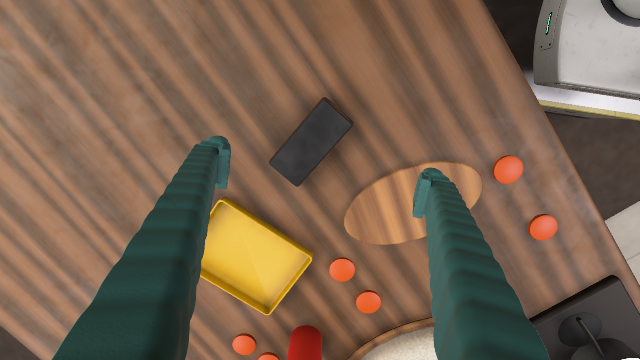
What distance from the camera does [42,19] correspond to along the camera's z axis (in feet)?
1.352

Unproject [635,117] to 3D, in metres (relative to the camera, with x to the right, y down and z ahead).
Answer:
(0.930, -0.184, 0.851)

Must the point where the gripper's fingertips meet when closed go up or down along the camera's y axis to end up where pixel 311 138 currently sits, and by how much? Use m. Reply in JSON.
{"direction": "up", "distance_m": 0.053}

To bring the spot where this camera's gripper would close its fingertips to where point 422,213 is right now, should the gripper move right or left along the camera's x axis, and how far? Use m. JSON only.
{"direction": "right", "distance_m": 0.091}

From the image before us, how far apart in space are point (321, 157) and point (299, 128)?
0.171ft

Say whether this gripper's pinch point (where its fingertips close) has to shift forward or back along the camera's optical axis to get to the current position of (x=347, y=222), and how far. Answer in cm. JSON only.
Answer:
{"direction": "forward", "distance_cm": 16.9}

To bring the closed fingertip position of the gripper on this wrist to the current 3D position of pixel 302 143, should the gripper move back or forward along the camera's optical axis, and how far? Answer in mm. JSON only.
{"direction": "forward", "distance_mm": 112}

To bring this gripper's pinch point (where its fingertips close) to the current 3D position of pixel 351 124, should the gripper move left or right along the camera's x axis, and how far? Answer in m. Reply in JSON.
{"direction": "right", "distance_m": 0.041}

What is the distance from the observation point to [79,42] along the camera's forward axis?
419 millimetres

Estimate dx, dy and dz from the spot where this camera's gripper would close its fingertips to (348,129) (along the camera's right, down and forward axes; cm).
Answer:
(3.7, -6.5, 10.7)

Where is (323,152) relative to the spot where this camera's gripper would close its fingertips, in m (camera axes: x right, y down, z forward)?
(0.001, -0.033, 0.115)

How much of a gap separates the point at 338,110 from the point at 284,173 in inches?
4.72

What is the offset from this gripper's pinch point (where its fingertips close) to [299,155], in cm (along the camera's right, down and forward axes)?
(-3.3, -2.9, 11.6)

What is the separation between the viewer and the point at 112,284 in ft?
0.250

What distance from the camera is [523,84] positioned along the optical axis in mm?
421

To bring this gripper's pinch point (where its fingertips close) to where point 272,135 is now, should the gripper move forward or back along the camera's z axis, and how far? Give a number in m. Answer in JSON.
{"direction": "forward", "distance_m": 0.144}

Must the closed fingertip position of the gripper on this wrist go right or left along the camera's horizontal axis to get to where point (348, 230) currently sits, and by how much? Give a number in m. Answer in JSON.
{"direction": "right", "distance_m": 0.043}

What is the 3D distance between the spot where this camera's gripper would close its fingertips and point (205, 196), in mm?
163

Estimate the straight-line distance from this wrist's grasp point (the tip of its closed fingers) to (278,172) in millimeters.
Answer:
173

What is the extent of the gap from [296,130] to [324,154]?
0.053m
